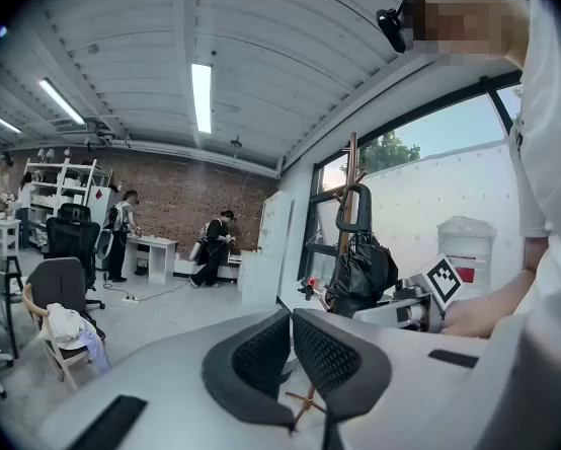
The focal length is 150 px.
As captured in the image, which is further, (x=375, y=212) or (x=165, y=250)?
(x=165, y=250)

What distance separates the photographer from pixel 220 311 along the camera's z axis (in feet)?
6.04

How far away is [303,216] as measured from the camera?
2.60m

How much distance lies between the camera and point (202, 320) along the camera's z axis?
152.7 cm

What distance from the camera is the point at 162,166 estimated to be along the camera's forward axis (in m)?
2.72

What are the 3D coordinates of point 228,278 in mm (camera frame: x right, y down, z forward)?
(-1114, 1112, 3059)

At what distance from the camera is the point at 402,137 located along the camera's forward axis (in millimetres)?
1216

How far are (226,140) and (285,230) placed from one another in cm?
214.4

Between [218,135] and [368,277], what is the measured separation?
3.31 meters

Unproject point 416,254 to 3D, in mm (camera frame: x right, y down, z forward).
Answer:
(1103, 229, 965)

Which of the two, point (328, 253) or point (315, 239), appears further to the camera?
point (315, 239)

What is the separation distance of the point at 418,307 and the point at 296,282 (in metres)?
2.50

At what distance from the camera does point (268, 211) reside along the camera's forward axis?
2.86m

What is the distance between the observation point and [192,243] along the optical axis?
114.67 inches

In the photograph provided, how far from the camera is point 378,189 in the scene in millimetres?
1451

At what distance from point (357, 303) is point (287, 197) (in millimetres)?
2419

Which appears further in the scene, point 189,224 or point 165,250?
point 189,224

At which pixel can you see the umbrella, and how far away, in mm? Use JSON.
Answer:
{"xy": [364, 266], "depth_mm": 184}
